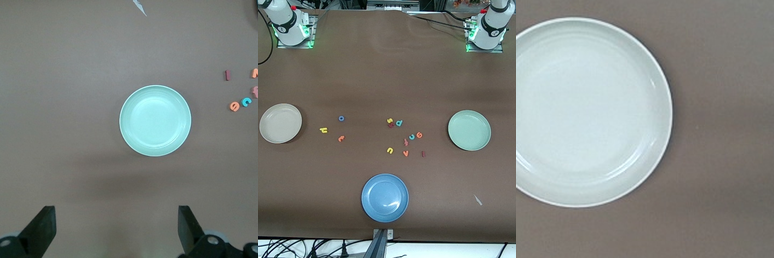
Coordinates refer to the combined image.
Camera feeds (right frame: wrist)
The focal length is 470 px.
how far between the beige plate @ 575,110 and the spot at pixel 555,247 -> About 168 millimeters.
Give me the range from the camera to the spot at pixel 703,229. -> About 552 millimeters.
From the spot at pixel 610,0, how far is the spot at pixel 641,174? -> About 183 millimeters.
